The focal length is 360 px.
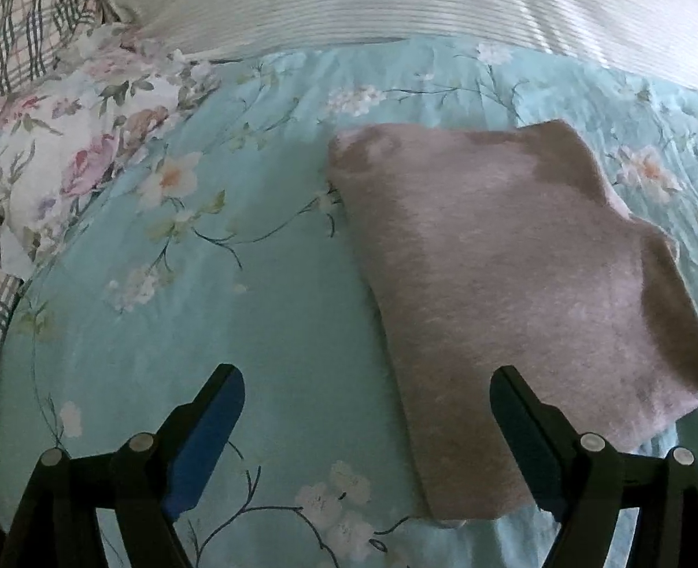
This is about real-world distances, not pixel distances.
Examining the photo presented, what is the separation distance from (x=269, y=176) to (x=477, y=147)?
20.2 cm

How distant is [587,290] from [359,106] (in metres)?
0.32

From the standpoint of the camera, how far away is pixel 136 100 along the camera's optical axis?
1.290ft

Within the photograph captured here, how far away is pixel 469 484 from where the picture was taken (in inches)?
5.82

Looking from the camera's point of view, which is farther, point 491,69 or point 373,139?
point 491,69

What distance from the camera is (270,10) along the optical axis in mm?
420

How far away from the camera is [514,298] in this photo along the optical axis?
18.7 cm

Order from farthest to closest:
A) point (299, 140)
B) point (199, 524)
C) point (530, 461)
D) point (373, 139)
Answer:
point (299, 140) > point (373, 139) > point (199, 524) > point (530, 461)

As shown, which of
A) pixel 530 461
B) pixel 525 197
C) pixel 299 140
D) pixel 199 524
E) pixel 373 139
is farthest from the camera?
pixel 299 140

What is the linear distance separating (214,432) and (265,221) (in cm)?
24.1

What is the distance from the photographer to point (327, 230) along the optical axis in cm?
29.2

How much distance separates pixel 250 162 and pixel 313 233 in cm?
13.4

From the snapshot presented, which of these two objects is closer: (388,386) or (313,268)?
(388,386)

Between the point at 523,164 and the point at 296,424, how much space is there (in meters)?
0.27

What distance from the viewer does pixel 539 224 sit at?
0.22 metres

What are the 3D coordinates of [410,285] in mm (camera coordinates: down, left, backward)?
(1, -34, -197)

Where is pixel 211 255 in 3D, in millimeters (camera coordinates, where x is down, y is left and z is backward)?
(-24, 119, -293)

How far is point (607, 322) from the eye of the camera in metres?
0.18

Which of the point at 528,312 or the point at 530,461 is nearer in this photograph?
the point at 530,461

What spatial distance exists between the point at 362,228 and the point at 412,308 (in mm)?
76

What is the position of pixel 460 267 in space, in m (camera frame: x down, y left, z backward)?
(-0.010, -0.065, -0.201)

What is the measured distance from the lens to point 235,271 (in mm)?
280

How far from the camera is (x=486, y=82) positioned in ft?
1.28
